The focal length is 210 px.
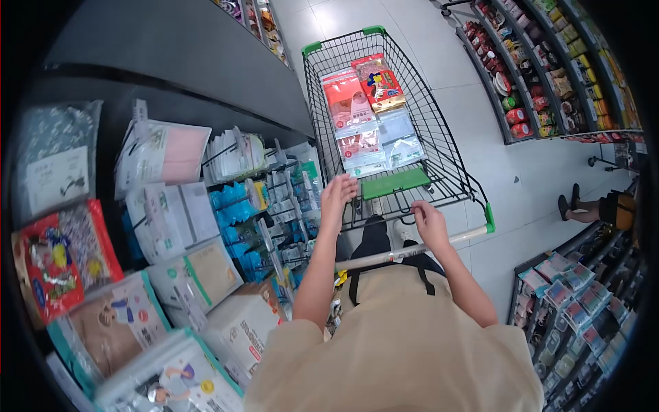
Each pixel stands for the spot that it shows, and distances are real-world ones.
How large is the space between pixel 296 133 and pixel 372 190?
0.571 meters

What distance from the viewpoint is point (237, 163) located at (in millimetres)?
691

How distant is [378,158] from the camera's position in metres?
0.979

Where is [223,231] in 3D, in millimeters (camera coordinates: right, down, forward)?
(-414, 77, 736)

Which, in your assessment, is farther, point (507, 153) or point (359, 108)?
point (507, 153)

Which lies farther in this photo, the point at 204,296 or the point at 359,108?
the point at 359,108

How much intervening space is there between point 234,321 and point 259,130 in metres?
0.722

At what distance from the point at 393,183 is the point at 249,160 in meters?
0.569

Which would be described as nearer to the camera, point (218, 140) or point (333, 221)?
point (333, 221)

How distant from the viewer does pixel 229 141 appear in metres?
0.643

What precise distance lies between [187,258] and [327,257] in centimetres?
39.0

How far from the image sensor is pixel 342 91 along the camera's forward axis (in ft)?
2.885

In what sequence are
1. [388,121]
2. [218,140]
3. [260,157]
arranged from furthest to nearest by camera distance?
[388,121] > [260,157] > [218,140]

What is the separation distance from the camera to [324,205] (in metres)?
0.517

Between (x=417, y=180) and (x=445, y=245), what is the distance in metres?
0.381

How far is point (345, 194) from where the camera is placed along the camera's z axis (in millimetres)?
576

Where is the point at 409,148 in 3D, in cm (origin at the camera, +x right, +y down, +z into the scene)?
(37.9, -30.2, 93.3)

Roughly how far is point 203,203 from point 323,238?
385 millimetres

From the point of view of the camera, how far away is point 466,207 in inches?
52.65

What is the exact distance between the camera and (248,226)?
2.718ft

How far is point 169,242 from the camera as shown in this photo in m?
0.409

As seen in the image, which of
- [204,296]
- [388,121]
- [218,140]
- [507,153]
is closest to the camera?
[204,296]

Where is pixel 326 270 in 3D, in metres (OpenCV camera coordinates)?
(-0.010, 0.137, 0.484)
